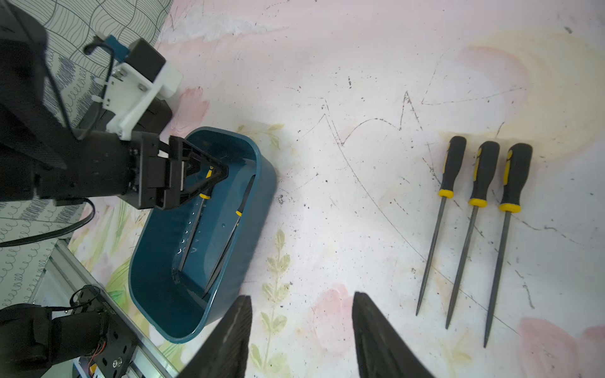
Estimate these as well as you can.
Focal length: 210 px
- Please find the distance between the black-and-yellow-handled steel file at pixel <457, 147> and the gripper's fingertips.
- 0.223 metres
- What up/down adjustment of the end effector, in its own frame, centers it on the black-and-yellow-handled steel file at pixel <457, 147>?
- up: 0.022 metres
